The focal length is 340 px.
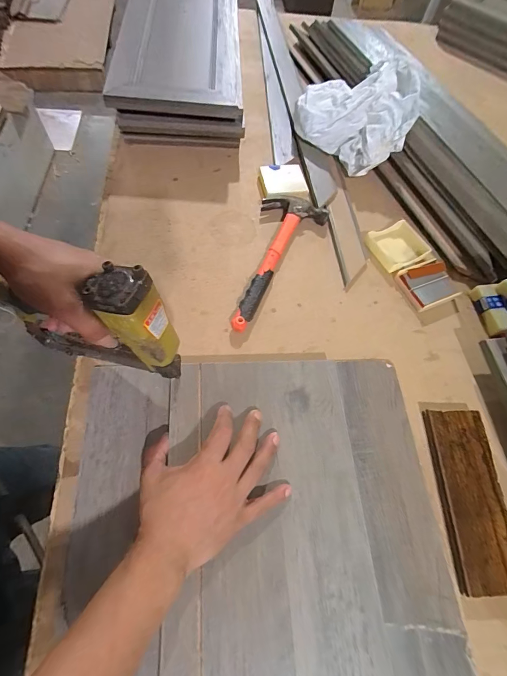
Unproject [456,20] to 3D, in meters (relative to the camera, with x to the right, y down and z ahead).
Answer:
(0.480, -0.748, 0.804)

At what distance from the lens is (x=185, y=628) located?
0.946 ft

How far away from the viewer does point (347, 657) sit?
11.44 inches

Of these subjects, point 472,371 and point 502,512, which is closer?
point 502,512

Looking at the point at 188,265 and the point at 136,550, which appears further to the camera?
the point at 188,265

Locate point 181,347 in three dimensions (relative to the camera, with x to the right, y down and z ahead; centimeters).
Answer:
(-8.9, 1.2, 42.4)

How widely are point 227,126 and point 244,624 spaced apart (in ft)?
2.086

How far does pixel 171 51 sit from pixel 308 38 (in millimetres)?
326

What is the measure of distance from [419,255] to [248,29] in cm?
68.3

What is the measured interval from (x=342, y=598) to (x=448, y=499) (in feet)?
0.503

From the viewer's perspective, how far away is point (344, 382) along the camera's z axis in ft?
1.385

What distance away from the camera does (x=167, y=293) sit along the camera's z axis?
461 mm

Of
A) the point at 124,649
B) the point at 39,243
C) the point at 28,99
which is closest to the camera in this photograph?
the point at 124,649

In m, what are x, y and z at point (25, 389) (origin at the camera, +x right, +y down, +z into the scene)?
(-0.812, 0.182, 1.212)

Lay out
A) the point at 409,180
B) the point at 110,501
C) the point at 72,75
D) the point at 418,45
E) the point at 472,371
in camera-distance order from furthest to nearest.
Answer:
1. the point at 72,75
2. the point at 418,45
3. the point at 409,180
4. the point at 472,371
5. the point at 110,501

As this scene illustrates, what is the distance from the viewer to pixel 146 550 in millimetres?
273

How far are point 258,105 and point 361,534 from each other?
73.4cm

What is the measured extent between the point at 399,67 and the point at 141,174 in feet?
1.524

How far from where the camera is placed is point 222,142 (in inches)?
23.24

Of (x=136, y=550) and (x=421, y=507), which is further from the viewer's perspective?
(x=421, y=507)

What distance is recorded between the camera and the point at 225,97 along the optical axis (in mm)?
517

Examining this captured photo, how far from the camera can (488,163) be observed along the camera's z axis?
585mm

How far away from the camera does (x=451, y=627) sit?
0.323 meters
